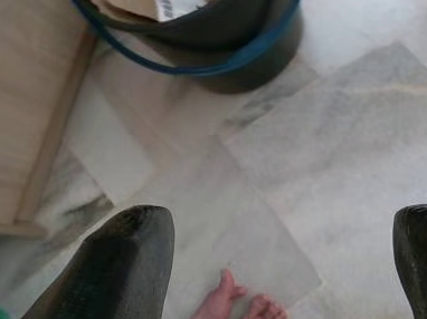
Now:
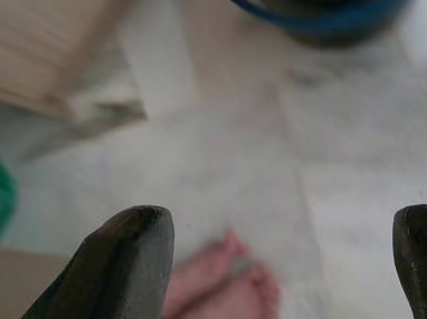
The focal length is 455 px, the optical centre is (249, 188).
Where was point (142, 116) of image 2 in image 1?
[109, 206]
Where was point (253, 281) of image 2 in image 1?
[259, 314]
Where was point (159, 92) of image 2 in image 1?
[117, 180]
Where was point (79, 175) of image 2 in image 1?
hidden
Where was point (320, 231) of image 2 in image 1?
[302, 243]
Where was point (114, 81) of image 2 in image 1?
[74, 187]
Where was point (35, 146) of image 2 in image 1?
[17, 272]
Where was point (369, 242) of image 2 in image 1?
[348, 235]
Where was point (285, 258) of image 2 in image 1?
[281, 280]
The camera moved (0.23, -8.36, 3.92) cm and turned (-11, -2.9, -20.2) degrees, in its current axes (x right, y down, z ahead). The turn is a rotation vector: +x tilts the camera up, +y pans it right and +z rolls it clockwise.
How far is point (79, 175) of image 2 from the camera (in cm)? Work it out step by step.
Match in image 1: hidden, so can't triangulate
Depth by eye ~ 83.3 cm
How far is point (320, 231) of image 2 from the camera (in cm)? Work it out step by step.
Match in image 1: (302, 243)
Lens distortion: small
With the camera's turn undone = (302, 243) rotated by (11, 2.9, 20.2) degrees = (318, 176)
Parallax in y = 176 - 231 = -55 px
Pixels from centre = 176 - 188 = -12 px
Depth = (focal length * move down - pixels from centre * move ahead) / parallax = (455 * (-8.36) - (-12) * 3.92) / (-55) = (-3803.8 - (-47.04)) / (-55) = -3756.76 / (-55) = 68.3 cm
